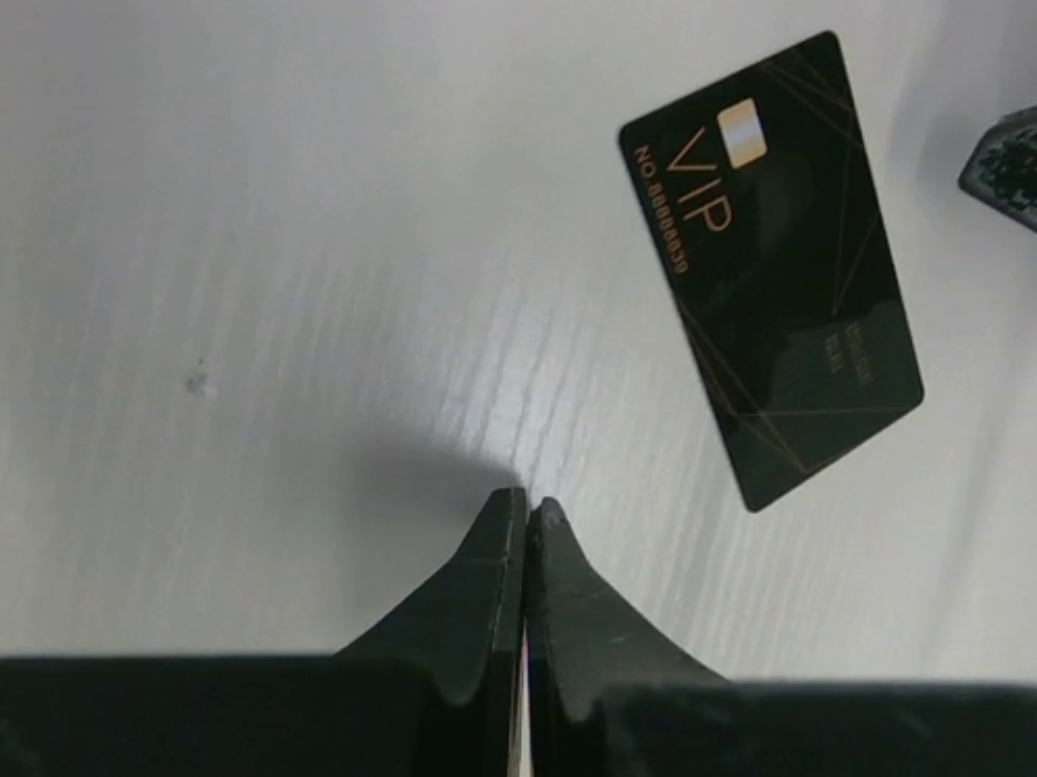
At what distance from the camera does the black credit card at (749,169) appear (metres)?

0.158m

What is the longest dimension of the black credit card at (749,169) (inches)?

3.3in

